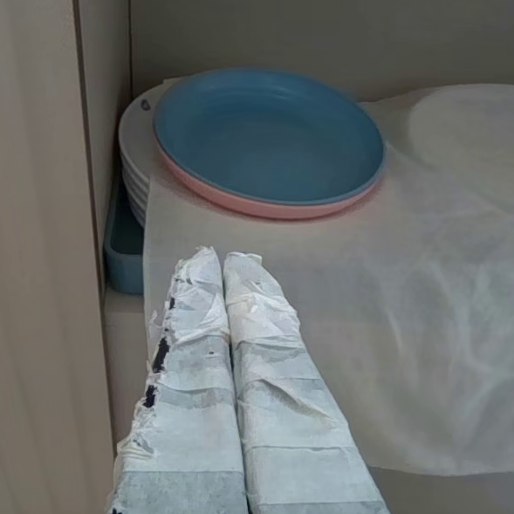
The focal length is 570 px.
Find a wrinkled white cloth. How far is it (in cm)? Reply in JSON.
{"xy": [511, 293], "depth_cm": 43.2}
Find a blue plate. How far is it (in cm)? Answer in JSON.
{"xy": [260, 130], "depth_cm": 50.4}
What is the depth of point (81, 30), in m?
0.28
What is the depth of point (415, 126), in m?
0.53
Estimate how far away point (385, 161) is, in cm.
45.7
